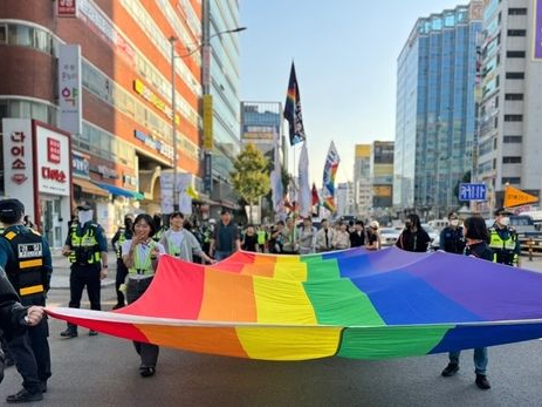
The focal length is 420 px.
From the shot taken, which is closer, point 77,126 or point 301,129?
point 301,129

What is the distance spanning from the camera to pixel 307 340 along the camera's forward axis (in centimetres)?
291

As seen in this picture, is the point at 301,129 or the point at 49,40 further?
the point at 49,40

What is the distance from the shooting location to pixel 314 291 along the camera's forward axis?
194 inches

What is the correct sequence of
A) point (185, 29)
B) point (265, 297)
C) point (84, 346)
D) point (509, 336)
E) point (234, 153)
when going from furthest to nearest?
point (234, 153) → point (185, 29) → point (84, 346) → point (265, 297) → point (509, 336)

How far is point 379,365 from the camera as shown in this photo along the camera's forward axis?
4905mm

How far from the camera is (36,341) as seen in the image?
440 centimetres

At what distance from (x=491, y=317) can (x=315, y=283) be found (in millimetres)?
2460

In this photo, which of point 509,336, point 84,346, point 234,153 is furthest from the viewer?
point 234,153

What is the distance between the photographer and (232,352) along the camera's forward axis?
3216 mm

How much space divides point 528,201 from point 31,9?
22.7 m

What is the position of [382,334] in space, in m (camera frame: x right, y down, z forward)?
(0.76, 0.90, 2.81)

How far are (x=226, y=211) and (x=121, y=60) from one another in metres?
22.1

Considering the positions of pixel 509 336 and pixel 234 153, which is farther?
pixel 234 153

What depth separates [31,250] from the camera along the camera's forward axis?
4562 mm

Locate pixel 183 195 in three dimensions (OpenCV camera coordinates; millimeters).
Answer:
(-4695, -439, 23212)

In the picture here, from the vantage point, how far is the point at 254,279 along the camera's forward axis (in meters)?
5.02

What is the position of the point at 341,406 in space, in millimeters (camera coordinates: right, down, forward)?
(658, 1886, 3863)

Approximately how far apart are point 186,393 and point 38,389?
1.40 meters

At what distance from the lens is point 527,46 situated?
5871cm

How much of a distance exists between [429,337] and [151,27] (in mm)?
35208

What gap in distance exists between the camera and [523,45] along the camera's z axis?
58.8m

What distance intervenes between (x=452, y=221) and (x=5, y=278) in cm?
847
